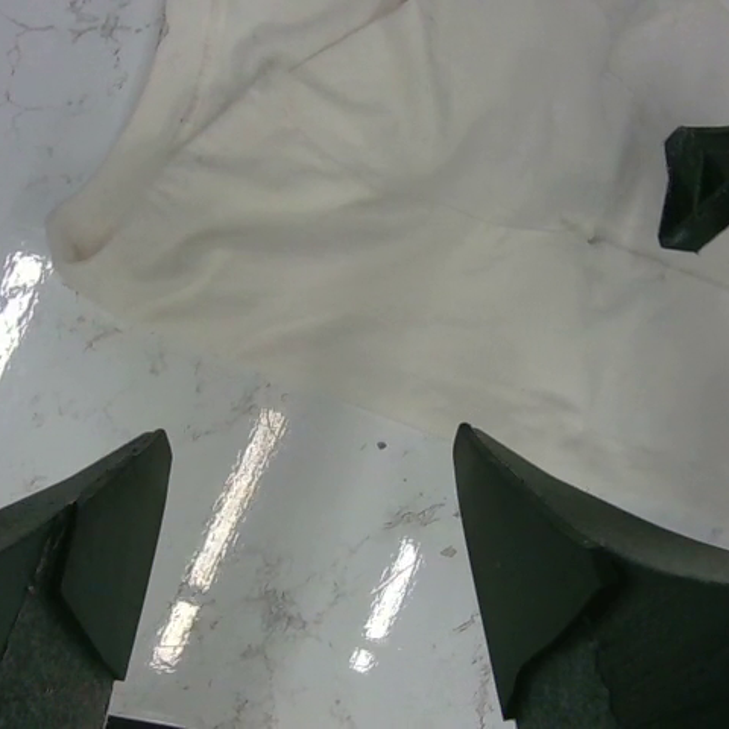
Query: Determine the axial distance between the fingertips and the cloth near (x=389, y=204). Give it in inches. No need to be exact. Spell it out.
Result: eight inches
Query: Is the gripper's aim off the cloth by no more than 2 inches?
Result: no
